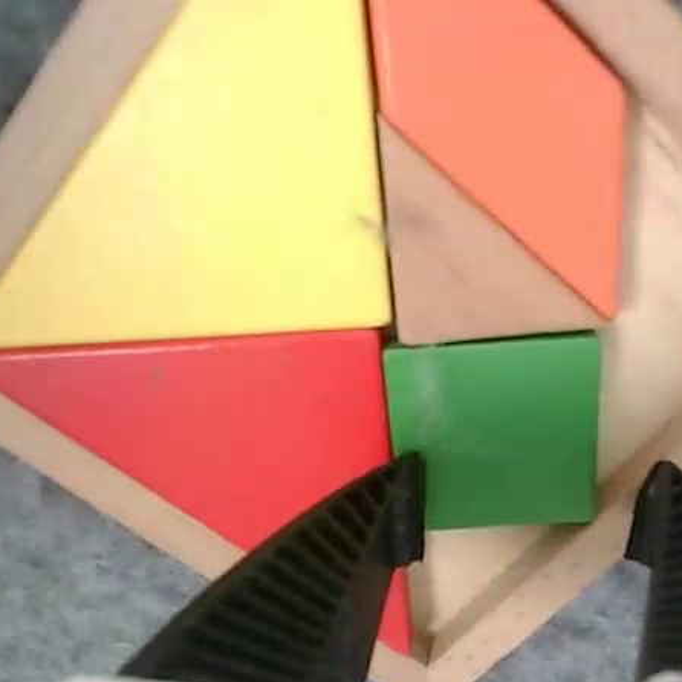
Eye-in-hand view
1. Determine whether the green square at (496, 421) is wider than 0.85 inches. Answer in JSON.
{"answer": true}
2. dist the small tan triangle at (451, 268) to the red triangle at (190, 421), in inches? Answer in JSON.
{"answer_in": 2}
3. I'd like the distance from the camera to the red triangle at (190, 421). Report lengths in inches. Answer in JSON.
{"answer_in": 5}
